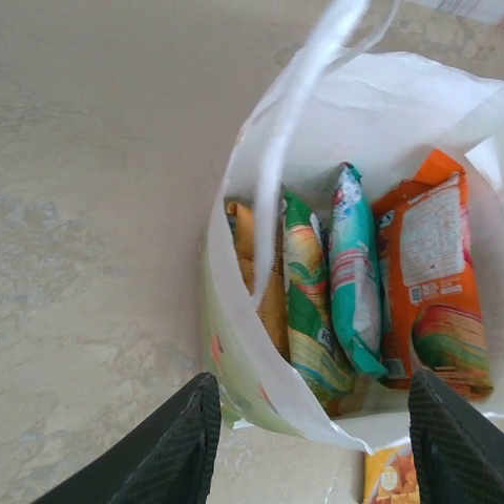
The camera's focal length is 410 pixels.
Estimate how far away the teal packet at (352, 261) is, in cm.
30.3
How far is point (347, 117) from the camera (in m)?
0.255
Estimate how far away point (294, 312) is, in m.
0.277
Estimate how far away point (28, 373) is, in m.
0.320
